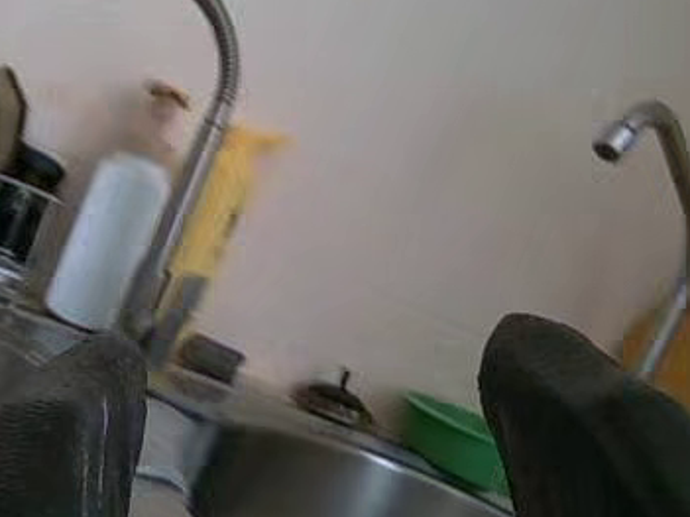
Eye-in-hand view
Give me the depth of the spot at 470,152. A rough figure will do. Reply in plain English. From the look of it, the spot at 470,152 is 783 millimetres from the camera.
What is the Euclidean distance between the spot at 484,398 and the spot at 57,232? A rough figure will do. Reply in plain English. distance from the spot at 484,398 to the spot at 57,232 is roughly 529 millimetres
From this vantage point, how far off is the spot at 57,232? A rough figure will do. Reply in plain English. Looking through the camera, the spot at 57,232 is about 577 millimetres away.
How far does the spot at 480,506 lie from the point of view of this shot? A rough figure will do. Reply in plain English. The spot at 480,506 sits 637 millimetres from the camera.
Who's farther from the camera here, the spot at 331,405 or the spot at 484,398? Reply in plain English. Depth comparison of the spot at 331,405 and the spot at 484,398: the farther is the spot at 331,405.
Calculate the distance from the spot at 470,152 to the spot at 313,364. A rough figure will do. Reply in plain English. The distance from the spot at 470,152 to the spot at 313,364 is 253 millimetres.
